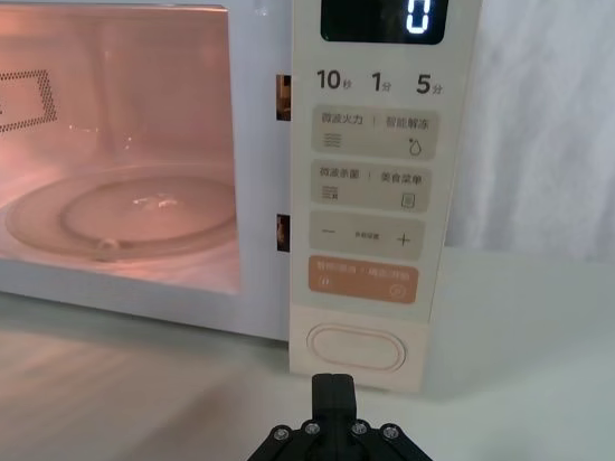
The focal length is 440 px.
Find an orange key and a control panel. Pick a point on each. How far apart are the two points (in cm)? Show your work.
Orange key: pixel (363, 275), depth ~ 23.5 cm
Control panel: pixel (379, 187), depth ~ 21.4 cm
Offset in the image plane ~ 4.5 cm
Depth offset = 23.5 - 21.4 = 2.1 cm
Straight-line distance = sqrt(offset in the image plane**2 + depth offset**2) = sqrt(4.5**2 + 2.1**2) = 5.0 cm
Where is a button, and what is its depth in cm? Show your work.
Pixel: (358, 349)
Edge pixels: (306, 341), (405, 353)
Span in pixels = sqrt((405 - 306)**2 + (353 - 341)**2) = 100 px
True span ~ 5.8 cm
Depth = focal length * true span / span in pixels = 440 * 5.8 / 100 = 25.5 cm
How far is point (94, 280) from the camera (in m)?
0.315
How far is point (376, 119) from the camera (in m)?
0.201
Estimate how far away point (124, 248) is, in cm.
34.0
